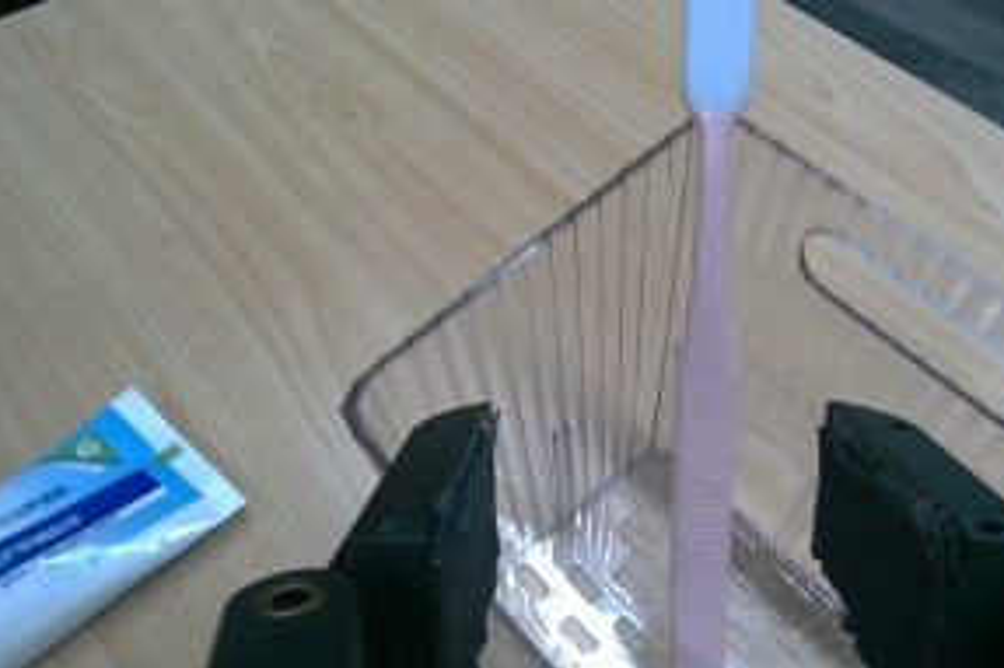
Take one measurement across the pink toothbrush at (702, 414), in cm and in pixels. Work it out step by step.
True size ≈ 1.1 cm
Opposite edges: (676, 414), (736, 416)
Size in the image = sqrt((736 - 676)^2 + (416 - 414)^2) = 60 px
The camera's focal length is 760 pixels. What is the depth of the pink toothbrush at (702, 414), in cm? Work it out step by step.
Distance = focal length * true size / size in the image = 760 * 1.1 / 60 = 13.9 cm
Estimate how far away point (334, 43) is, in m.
0.342
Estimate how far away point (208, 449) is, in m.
0.237
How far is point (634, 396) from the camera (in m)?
0.199
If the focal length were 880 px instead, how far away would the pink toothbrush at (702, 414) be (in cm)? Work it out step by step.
Distance = focal length * true size / size in the image = 880 * 1.1 / 60 = 16.1 cm
